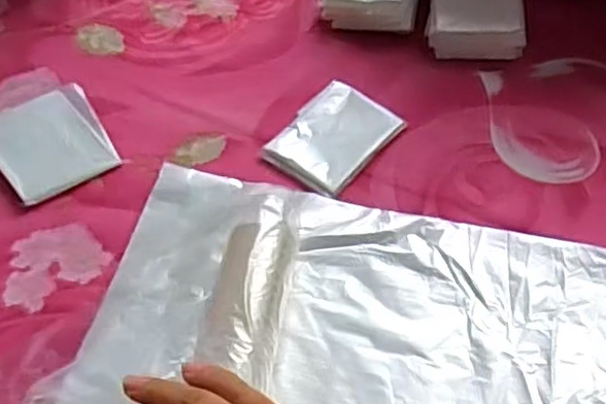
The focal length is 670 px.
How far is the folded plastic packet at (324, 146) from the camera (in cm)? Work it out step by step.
Edge pixels: (372, 99), (293, 178)
Real size ≈ 7.9 cm
Size in the image = √((372 − 293)² + (178 − 99)²) = 112 px
Distance from the camera = focal length × real size ÷ size in the image = 670 × 7.9 ÷ 112 = 47.3 cm
